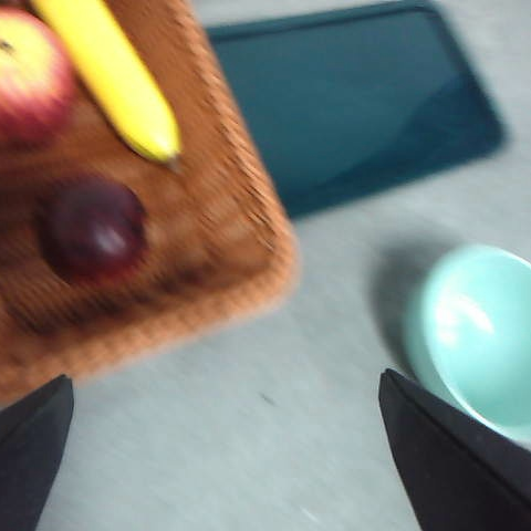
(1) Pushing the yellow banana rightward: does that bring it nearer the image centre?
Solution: Yes
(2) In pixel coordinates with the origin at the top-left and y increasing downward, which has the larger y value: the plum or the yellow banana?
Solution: The plum
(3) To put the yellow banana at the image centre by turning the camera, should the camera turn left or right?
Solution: Left
